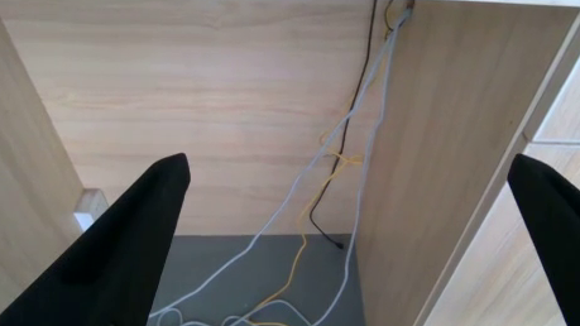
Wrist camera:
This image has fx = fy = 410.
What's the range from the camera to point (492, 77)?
43.8 centimetres, roughly.
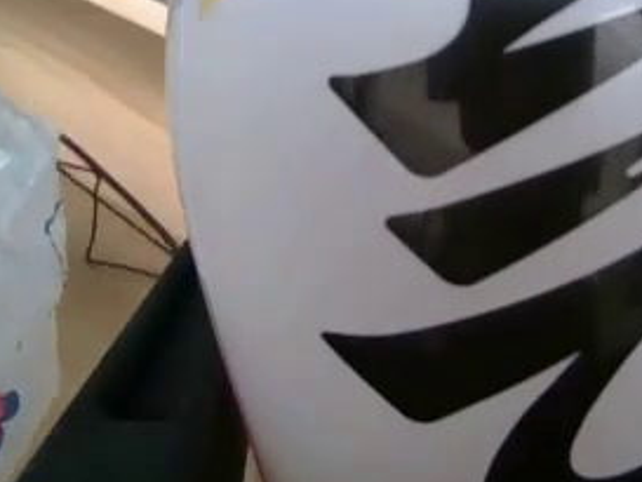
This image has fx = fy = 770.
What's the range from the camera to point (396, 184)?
6.1 centimetres, roughly.
